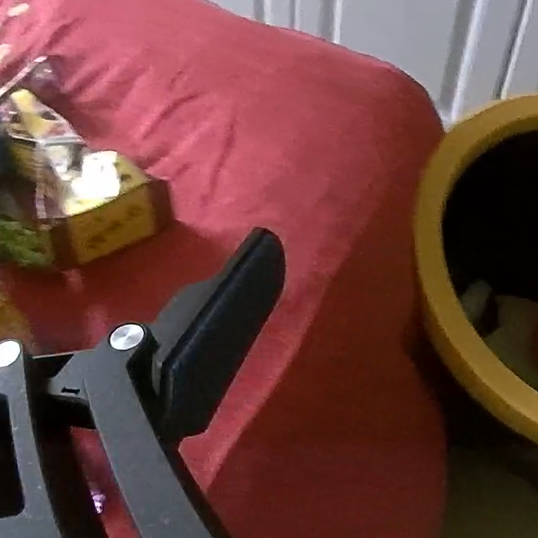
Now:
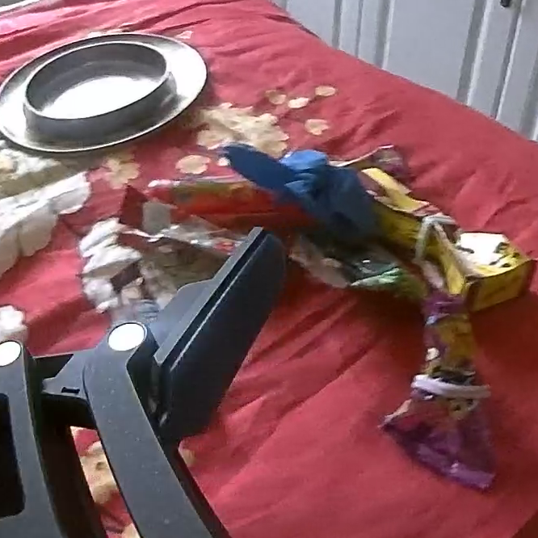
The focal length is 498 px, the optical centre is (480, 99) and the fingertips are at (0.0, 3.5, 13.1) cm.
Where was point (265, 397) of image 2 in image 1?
out of view
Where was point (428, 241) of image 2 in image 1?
[43, 172]
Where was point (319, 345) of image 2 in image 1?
out of view
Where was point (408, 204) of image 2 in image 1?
[39, 128]
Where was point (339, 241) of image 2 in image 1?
out of view
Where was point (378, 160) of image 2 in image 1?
[32, 78]
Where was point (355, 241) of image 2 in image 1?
out of view
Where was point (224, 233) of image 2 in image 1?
out of view
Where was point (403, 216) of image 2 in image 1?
[22, 145]
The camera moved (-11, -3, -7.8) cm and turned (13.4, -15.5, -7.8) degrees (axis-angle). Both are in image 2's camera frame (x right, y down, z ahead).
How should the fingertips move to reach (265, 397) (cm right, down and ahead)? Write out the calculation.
Same point in image 1: out of view, so can't triangulate
Depth by eye: about 16.9 cm
Right of the camera: about -9.1 cm
Down from the camera: about 12.7 cm
From the fingertips = (right, down, depth) - fingertips = (-9.1, 12.7, 16.9) - (0.0, 3.5, 13.1) = (-9.1, 9.2, 3.8) cm
Would closing now pinch that exact spot? no
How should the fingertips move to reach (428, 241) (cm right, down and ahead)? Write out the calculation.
Same point in image 1: (43, 172)
Lens distortion: too large to triangulate
Depth by eye: about 25.4 cm
Right of the camera: about -2.7 cm
Down from the camera: about 7.5 cm
From the fingertips = (right, down, depth) - fingertips = (-2.7, 7.5, 25.4) - (0.0, 3.5, 13.1) = (-2.7, 4.0, 12.3) cm
Would closing now pinch that exact spot? no
